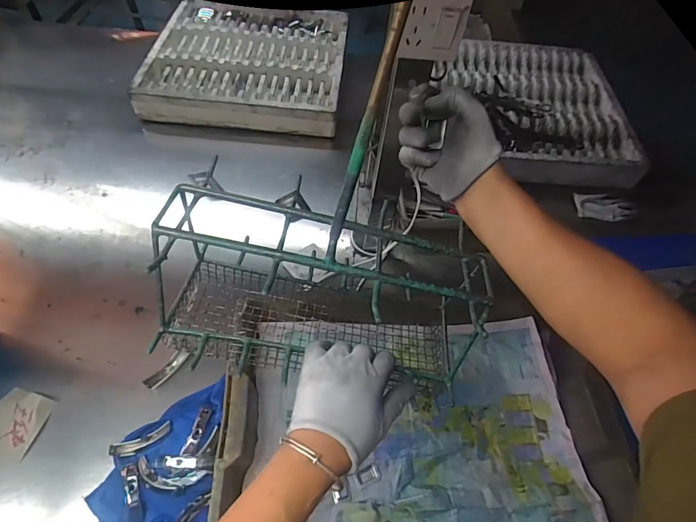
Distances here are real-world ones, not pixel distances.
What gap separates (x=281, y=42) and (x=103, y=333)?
0.94 metres

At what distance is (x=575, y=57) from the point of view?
3.949ft

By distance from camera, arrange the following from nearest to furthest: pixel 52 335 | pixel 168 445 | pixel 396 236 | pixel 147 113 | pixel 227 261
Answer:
pixel 396 236 < pixel 227 261 < pixel 168 445 < pixel 52 335 < pixel 147 113

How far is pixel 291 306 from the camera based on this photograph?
19.97 inches

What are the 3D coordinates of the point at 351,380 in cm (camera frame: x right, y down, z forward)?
(0.3, 11.1, 37.1)

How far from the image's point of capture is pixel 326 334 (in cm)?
49.0

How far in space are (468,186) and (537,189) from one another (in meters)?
0.78

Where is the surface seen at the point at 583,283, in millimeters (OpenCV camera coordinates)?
(192, 18, 325)

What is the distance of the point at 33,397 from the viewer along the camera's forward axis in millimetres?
679

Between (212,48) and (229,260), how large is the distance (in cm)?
97.4

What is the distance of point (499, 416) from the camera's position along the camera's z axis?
683mm

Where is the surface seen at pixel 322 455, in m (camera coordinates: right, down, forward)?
(-0.021, 0.159, 0.326)

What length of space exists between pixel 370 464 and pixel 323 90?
0.94 meters

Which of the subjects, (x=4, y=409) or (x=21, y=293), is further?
(x=21, y=293)

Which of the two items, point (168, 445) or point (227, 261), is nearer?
point (227, 261)

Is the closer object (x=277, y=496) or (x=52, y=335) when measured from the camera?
(x=277, y=496)

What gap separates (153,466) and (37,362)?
12.30 inches

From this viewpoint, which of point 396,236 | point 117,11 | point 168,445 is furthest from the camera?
point 117,11

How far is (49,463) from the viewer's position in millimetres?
645

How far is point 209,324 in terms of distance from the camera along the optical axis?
46.4cm

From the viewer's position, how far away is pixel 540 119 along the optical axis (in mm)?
1040

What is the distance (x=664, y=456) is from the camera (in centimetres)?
25.2

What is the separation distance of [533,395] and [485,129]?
0.52m
